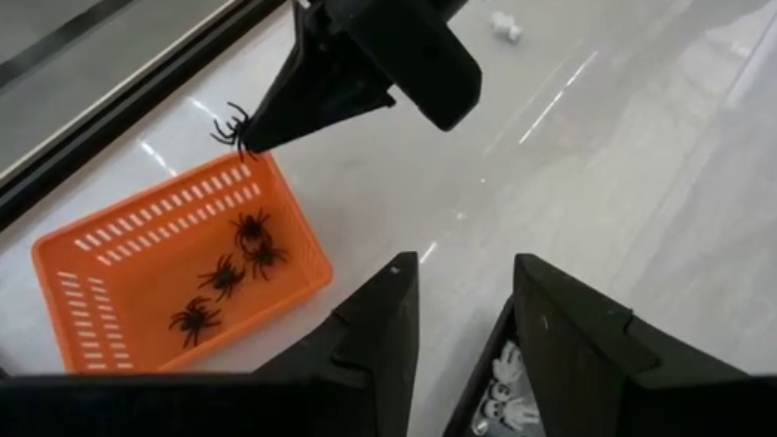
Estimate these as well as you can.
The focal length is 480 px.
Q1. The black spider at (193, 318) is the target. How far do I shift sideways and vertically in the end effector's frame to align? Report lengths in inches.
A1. left 6.7 in, then down 5.5 in

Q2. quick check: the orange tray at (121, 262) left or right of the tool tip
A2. left

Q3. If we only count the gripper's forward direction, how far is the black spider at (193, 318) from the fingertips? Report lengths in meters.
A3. about 0.182 m

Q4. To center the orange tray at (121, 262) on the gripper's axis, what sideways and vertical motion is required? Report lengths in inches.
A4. left 8.8 in, then down 4.2 in

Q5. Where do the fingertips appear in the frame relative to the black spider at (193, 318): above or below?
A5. above

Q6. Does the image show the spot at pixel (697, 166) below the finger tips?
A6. no

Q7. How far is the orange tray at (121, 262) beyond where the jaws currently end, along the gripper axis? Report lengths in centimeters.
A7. about 20.0 cm

